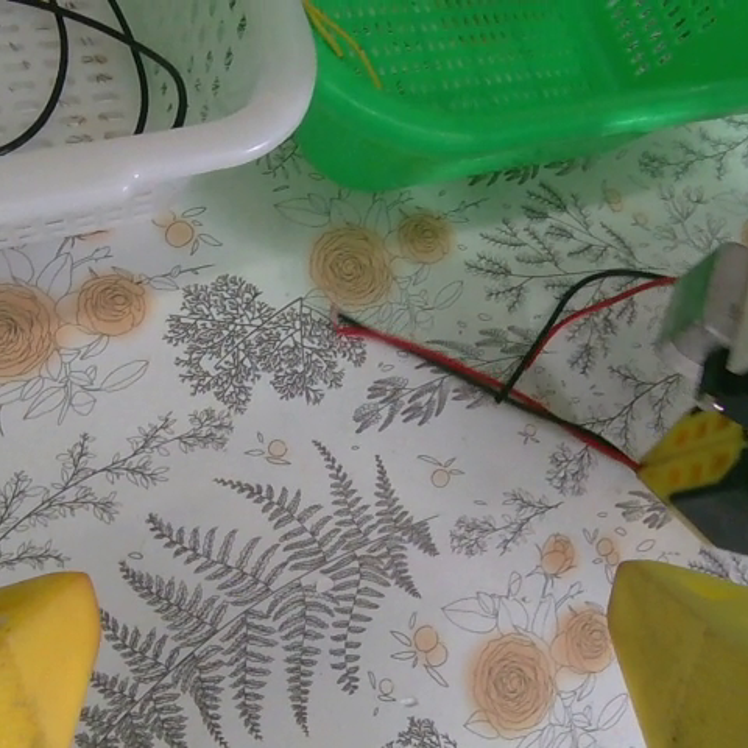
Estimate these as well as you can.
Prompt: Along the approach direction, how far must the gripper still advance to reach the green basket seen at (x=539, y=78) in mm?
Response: 304 millimetres

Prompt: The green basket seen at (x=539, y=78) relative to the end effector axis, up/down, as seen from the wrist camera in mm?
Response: up 74 millimetres

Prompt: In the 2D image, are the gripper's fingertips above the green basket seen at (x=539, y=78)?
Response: no

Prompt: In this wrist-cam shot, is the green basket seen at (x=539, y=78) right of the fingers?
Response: yes

